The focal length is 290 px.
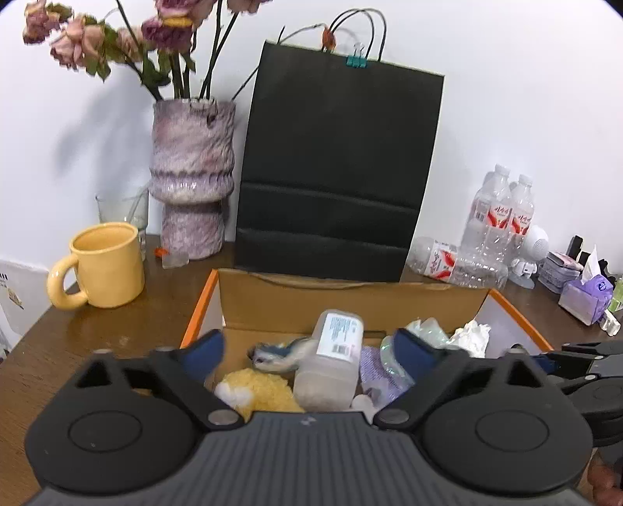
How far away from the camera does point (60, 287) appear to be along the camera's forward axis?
0.23m

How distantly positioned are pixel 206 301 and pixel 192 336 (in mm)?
45

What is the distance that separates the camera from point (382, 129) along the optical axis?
0.35 m

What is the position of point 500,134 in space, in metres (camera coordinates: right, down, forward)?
(0.379, -0.250, 0.446)

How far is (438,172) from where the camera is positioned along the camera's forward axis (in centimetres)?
48.6

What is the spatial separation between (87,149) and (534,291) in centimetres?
100.0

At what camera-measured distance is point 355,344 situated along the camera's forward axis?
8.46 inches

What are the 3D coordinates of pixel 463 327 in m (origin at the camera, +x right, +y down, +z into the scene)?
(0.203, 0.087, 0.338)

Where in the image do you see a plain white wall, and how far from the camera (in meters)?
(506,97), 0.409 meters

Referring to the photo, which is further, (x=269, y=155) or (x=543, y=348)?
(x=269, y=155)

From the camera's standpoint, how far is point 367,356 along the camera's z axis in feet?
0.89

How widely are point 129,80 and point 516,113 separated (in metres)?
0.76

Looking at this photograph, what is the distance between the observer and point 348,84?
33.0 cm

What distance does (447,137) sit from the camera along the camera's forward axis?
45.6 centimetres

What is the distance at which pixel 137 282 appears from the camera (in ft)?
1.05

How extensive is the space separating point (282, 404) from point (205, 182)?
312mm

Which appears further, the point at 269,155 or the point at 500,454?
the point at 269,155

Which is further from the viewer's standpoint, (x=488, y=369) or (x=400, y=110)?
(x=400, y=110)
